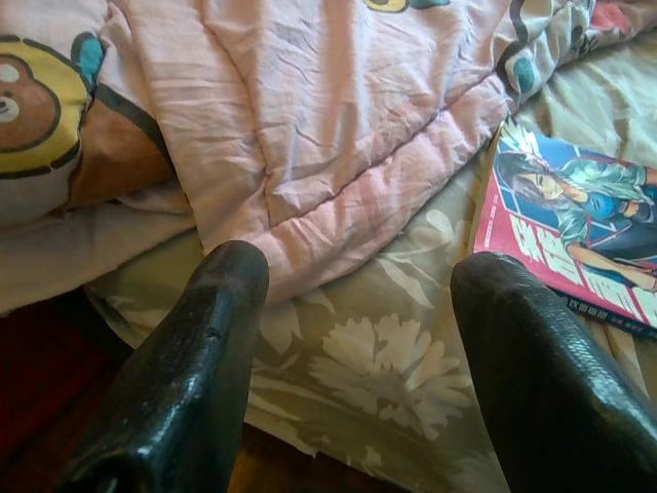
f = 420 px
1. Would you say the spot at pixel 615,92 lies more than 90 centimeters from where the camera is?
No.
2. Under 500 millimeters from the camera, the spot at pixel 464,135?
Yes.
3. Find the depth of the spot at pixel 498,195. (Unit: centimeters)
28.4 centimeters.
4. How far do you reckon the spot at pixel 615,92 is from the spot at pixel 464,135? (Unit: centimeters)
20.5 centimeters.
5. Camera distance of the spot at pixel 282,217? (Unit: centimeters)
24.4 centimeters.
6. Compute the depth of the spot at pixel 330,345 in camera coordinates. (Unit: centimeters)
26.7 centimeters.
